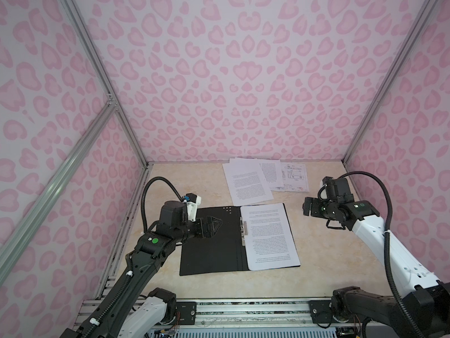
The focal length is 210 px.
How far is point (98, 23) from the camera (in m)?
0.75
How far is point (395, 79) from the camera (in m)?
0.87
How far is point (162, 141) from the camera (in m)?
1.16
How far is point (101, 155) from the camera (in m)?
0.90
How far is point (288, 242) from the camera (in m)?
0.92
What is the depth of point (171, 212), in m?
0.57
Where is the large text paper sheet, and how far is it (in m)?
(247, 184), 1.121 m
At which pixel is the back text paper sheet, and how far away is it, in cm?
(272, 169), 118.9 cm
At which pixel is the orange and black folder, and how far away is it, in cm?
(227, 254), 88.4 cm
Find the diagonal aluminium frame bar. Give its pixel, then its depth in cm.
(21, 228), 53.7 cm
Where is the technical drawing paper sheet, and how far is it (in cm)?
(295, 178), 115.6 cm
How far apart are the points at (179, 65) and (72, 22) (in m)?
0.36
